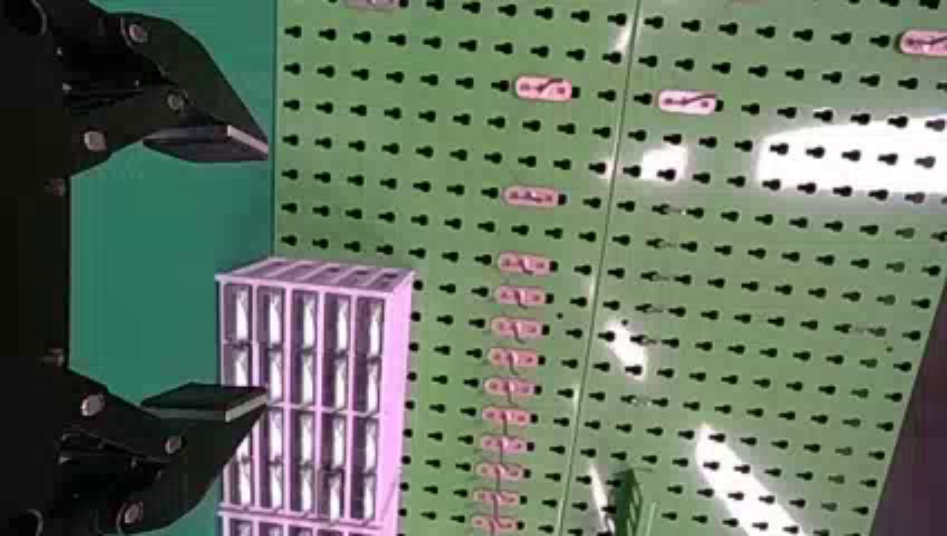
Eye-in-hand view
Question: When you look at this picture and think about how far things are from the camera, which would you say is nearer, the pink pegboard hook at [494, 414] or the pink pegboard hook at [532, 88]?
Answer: The pink pegboard hook at [532, 88]

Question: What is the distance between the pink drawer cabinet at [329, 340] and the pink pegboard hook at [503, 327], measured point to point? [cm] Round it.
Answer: About 27 centimetres

